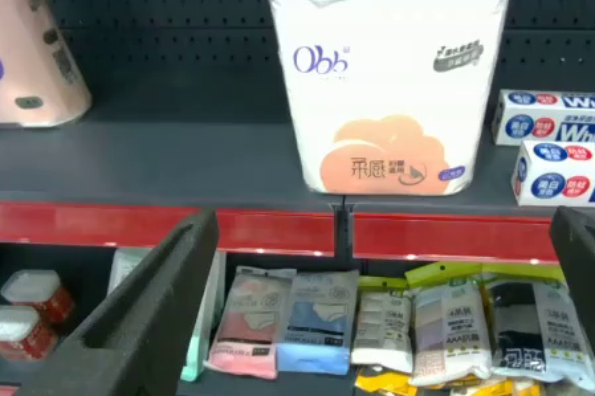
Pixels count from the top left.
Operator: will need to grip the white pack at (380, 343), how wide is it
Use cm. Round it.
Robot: 9 centimeters
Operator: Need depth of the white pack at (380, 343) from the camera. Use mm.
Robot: 711 millimeters
